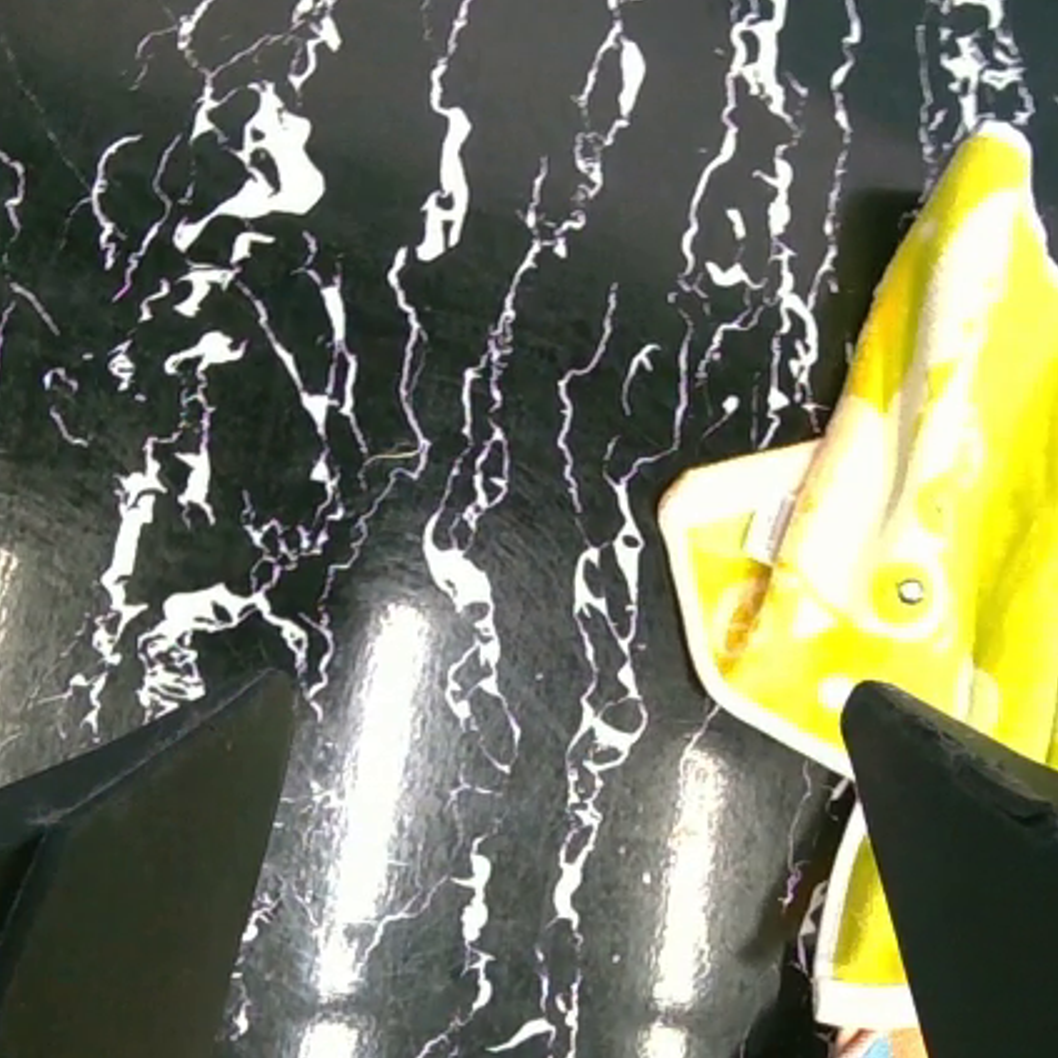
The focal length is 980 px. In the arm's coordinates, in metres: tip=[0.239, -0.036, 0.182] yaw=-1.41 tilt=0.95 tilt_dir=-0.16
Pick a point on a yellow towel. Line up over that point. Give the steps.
Yellow towel: pixel (954, 544)
Spot straight below the gripper: (355, 638)
Gap right in the picture ≈ 0.211 m
Gap up in the picture ≈ 0.035 m
Picture right, in the arm's axes = (cos(yaw), sin(yaw)) = (cos(-1.41), sin(-1.41)) = (0.160, -0.987)
Picture up, in the arm's axes = (-sin(yaw), cos(yaw)) = (0.987, 0.160)
Move = gap right × picture right + gap up × picture up = 0.211 × (0.160, -0.987) + 0.035 × (0.987, 0.160) = (0.068, -0.203) m
New position = tip + move = (0.239, -0.036) + (0.068, -0.203) = (0.307, -0.239) m
Length of the move = √(0.068² + (-0.203)²) = 0.214 m
Lined up before the move (within 0.02 m)? 0.214 ≥ 0.02, so no
